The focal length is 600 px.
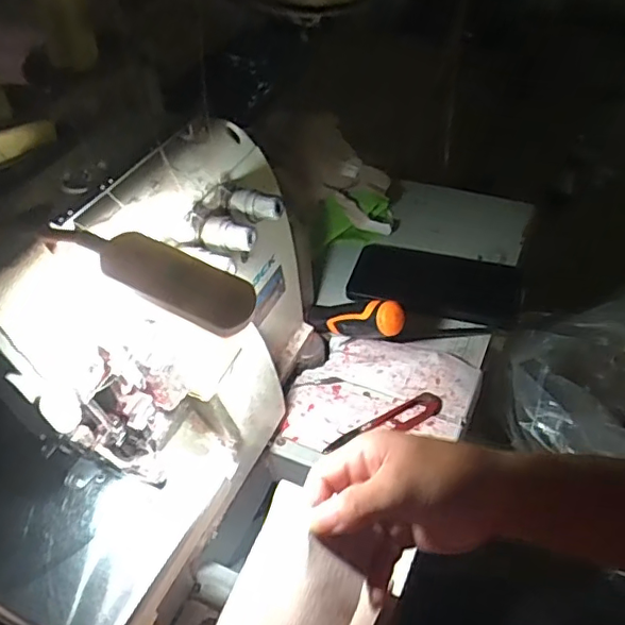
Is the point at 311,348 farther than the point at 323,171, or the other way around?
the point at 323,171

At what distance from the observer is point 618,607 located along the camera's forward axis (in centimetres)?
47.1

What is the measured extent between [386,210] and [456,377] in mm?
231

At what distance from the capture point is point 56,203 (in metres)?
0.362

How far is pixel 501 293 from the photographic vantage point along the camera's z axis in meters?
0.661

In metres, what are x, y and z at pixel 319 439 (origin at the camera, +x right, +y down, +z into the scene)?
(0.006, 0.102, 0.484)

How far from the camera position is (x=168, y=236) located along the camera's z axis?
0.371 m

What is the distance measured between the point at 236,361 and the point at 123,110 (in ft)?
1.920

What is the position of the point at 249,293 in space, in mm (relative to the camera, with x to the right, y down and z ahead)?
(-31, -9, 296)

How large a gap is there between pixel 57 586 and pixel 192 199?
23.0cm

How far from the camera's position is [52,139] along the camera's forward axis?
1.382ft

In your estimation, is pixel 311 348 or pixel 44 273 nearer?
pixel 44 273

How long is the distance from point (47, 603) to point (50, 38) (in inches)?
21.40

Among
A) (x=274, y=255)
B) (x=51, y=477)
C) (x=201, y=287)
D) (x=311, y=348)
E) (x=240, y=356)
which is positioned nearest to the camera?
(x=201, y=287)

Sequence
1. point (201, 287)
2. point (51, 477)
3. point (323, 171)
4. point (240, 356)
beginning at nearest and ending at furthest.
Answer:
point (201, 287)
point (51, 477)
point (240, 356)
point (323, 171)

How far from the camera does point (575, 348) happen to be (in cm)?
59.2

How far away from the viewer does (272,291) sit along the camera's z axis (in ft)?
1.578

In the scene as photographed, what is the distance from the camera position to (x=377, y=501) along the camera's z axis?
1.018 feet

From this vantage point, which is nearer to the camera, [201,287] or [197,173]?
[201,287]

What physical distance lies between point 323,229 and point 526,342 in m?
0.234

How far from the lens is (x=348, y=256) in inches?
25.73

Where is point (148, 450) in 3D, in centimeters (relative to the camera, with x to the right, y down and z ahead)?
(-9.7, 8.1, 35.7)

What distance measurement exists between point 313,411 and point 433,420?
0.325 feet
